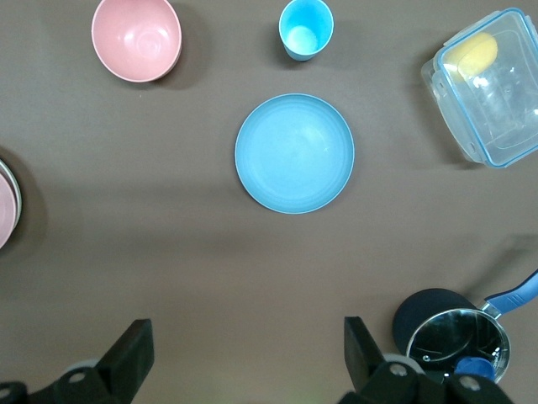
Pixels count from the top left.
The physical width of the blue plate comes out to 8 in.
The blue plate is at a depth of 22 in.
